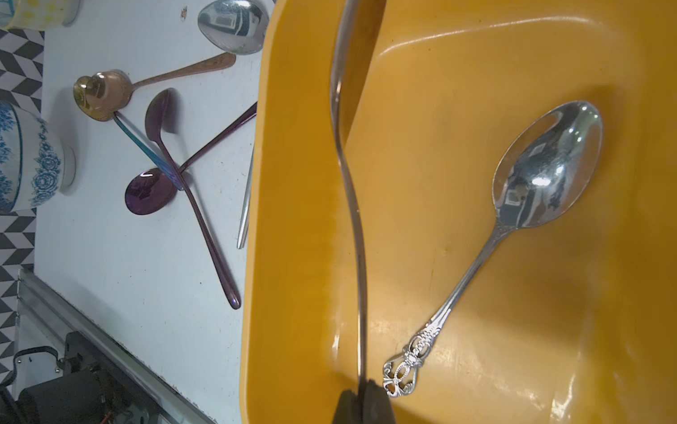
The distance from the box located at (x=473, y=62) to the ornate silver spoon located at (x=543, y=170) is 2.6 inches.
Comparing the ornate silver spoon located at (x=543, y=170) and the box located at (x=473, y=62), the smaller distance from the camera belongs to the ornate silver spoon.
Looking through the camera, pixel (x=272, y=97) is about 5.3 inches away.
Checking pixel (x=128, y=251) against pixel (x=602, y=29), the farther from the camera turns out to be pixel (x=128, y=251).
